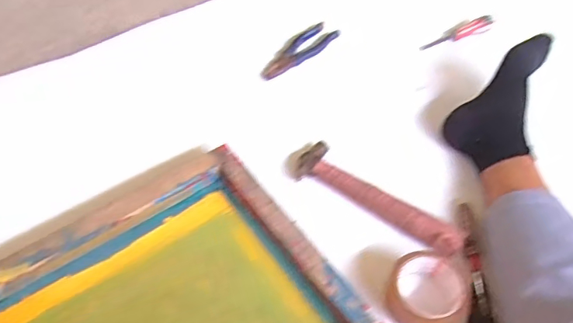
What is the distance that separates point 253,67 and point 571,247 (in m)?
0.571

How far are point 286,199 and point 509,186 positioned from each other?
12.61 inches

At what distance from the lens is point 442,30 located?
0.923 m

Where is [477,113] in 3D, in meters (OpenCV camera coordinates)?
(0.301, -0.075, 0.755)

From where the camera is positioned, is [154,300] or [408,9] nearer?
[154,300]

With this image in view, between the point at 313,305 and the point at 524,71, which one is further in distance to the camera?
the point at 524,71

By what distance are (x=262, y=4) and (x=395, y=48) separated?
0.985 feet

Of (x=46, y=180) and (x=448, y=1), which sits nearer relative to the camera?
(x=46, y=180)

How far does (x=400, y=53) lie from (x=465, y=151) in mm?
236

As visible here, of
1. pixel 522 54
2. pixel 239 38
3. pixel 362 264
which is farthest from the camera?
pixel 239 38

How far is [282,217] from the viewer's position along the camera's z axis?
25.40 inches

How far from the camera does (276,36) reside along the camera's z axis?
91.1cm

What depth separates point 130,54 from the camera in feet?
2.966

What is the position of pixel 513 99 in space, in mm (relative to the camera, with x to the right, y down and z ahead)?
(352, -96, 742)

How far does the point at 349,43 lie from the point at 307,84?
129 mm

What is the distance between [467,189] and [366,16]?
1.382 ft

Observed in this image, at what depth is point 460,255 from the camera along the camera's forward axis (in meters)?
0.641

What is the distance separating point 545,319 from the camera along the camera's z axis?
551 millimetres

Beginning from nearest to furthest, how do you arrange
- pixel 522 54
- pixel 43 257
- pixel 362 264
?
pixel 43 257
pixel 362 264
pixel 522 54

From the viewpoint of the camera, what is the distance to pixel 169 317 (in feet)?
1.967

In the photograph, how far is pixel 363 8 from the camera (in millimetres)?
969

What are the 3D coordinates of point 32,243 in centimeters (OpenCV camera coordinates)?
(-31.6, 10.2, 59.8)

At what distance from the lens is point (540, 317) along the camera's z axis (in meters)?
0.556
